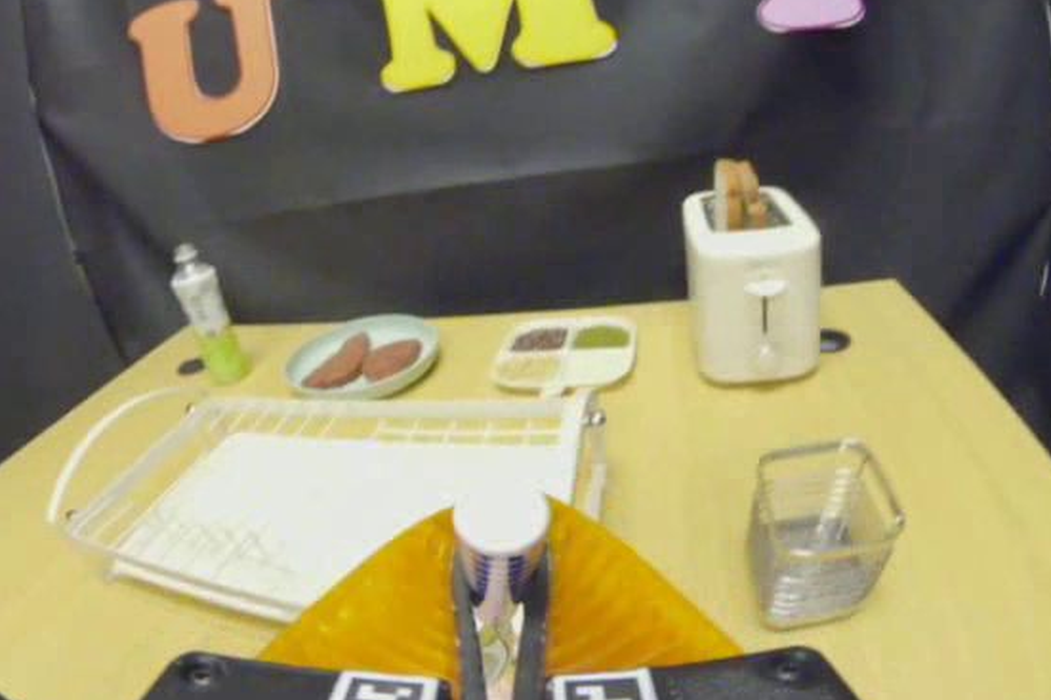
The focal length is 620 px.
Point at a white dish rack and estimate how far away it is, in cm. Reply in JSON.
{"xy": [254, 500], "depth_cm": 47.6}
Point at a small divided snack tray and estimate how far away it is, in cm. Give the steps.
Location: (565, 351)
Edge pixels: (495, 359), (634, 349)
Size in the image = sqrt((634 - 495)^2 + (359 - 349)^2) = 139 px
Actual size ≈ 15.9 cm
Depth = focal length * actual size / size in the image = 620 * 15.9 / 139 = 70.9 cm
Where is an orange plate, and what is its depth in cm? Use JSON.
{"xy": [624, 611], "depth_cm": 8.7}
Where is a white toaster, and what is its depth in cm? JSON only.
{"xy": [752, 283], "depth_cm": 53.6}
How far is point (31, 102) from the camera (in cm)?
86.4
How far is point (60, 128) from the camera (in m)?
0.886
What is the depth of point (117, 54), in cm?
87.2
